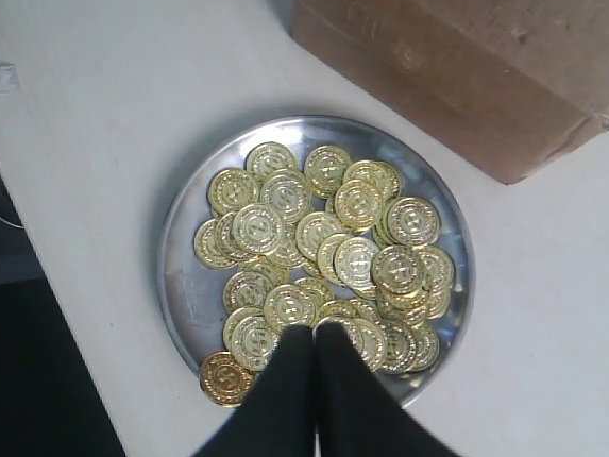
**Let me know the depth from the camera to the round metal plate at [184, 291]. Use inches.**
13.2 inches

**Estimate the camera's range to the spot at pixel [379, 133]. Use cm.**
36.4 centimeters

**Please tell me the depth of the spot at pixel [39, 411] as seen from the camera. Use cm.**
41.0 centimeters

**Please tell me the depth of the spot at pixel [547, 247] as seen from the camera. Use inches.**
14.6 inches

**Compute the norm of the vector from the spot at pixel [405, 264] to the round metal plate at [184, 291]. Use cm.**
14.5 centimeters

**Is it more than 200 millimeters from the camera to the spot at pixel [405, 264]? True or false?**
true

